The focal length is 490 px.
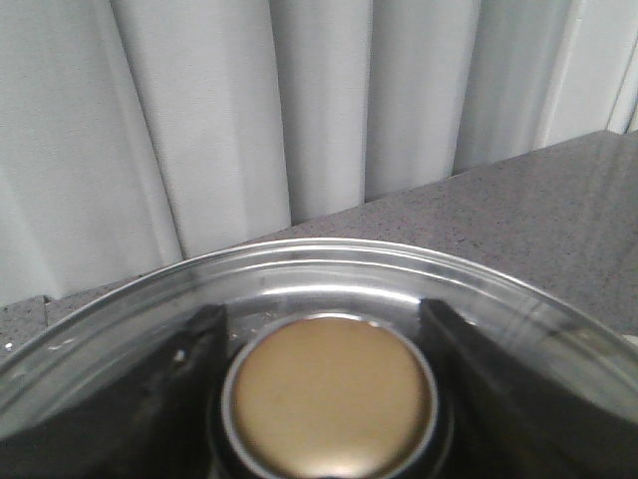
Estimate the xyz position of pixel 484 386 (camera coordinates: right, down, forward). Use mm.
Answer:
(25, 25, 75)

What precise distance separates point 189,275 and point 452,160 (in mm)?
418

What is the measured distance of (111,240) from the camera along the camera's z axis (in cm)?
40.8

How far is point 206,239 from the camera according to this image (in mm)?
443

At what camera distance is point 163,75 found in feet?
1.199

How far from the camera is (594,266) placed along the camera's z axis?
1.304 ft

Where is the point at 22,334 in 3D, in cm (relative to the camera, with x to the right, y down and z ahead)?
(-21.3, 8.3, 35.6)

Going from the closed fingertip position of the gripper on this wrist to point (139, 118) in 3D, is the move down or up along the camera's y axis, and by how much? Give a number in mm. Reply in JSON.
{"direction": "up", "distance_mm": 110}

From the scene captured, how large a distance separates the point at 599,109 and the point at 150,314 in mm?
614

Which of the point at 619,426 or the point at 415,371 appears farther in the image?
the point at 415,371

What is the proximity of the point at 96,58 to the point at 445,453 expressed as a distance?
1.120 ft

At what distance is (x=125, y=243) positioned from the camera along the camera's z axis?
16.34 inches

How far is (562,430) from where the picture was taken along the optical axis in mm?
61

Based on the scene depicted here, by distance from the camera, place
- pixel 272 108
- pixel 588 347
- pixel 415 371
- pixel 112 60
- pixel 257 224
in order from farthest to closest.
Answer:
pixel 257 224 > pixel 272 108 > pixel 112 60 > pixel 588 347 > pixel 415 371

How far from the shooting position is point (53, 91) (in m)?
0.330

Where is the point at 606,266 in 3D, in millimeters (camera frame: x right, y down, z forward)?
(230, 38, 397)

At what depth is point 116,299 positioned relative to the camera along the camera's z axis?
0.632 feet

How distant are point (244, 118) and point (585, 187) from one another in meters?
0.344

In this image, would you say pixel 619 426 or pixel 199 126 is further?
pixel 199 126

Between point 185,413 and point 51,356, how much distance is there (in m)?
0.116

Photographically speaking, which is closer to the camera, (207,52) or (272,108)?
(207,52)

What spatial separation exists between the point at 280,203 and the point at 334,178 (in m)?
0.060

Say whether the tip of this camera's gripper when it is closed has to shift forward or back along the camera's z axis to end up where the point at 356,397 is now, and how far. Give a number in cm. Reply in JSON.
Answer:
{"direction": "back", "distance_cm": 3.2}

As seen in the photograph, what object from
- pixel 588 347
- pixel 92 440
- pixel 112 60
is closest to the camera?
pixel 92 440

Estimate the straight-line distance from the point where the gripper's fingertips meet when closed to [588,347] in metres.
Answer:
0.105

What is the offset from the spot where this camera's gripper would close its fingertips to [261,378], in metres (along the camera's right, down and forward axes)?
(-0.010, -0.005, -0.028)

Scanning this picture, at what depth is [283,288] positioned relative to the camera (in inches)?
8.38
